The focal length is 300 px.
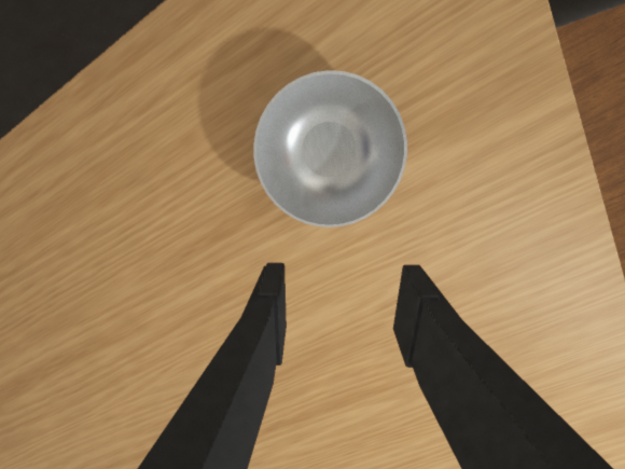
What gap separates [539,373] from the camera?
466 mm

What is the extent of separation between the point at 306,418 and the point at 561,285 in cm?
44.6

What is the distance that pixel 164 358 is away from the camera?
0.486 metres

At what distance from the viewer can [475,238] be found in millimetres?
384

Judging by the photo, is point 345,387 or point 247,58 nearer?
point 247,58

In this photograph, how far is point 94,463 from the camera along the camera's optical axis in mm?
601

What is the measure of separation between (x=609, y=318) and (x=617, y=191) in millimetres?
1254

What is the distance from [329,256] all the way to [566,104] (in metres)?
0.316

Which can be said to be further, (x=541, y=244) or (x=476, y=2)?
(x=541, y=244)

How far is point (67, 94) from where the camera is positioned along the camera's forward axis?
0.336 m

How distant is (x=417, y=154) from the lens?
0.347m

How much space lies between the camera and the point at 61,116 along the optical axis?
1.136ft

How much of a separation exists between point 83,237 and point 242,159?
0.253 metres

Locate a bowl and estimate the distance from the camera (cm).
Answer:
(330, 149), 34.4 cm

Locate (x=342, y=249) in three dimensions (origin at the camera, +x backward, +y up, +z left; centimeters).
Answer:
(-39.8, -2.0, -3.9)

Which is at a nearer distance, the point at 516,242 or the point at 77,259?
the point at 516,242

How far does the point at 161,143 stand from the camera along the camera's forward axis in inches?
13.93

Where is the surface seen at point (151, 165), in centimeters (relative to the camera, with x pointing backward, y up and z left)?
(-36.5, 8.5, 19.9)
